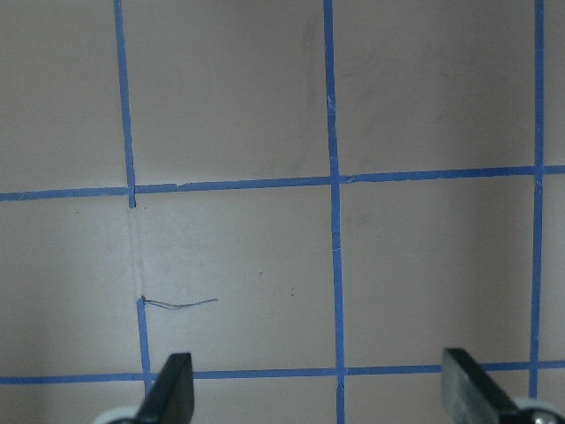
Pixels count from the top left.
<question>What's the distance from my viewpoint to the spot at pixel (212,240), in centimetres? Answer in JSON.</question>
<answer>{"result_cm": 50}</answer>
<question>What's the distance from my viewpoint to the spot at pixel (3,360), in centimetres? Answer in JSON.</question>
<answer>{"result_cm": 52}</answer>
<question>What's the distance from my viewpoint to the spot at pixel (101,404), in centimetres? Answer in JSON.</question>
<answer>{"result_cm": 53}</answer>
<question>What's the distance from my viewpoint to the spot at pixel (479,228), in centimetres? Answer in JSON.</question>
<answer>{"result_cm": 49}</answer>
